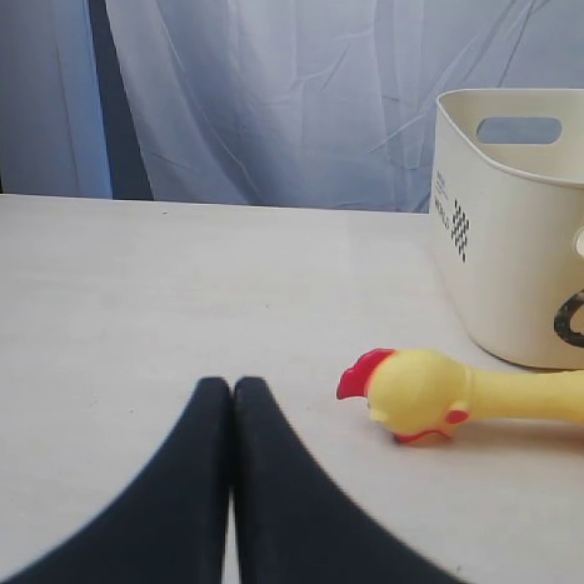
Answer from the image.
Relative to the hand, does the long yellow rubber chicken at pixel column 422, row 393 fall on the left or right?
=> Right
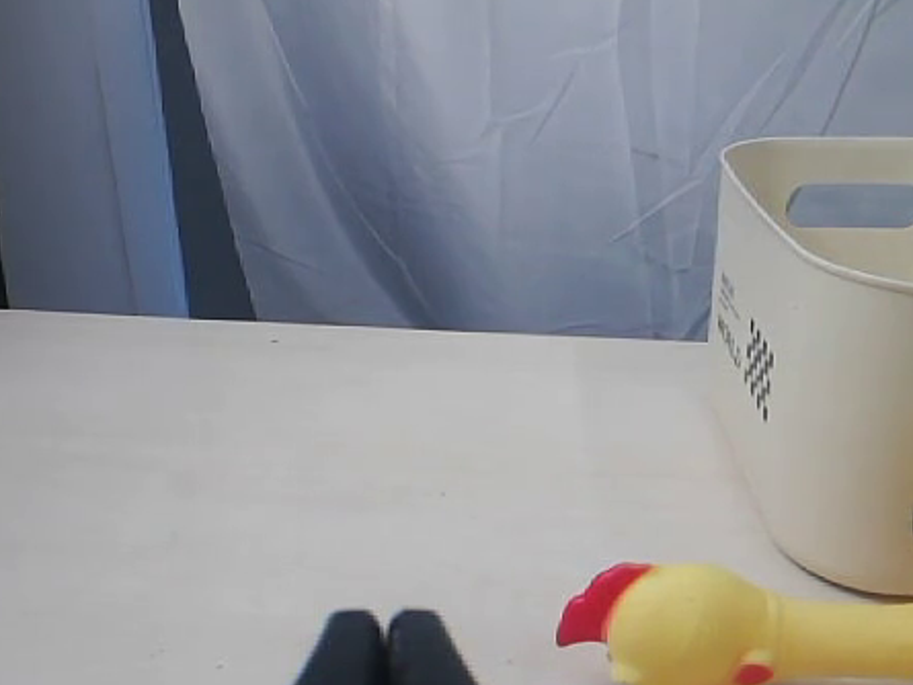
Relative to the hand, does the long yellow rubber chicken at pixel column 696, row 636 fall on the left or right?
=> Right
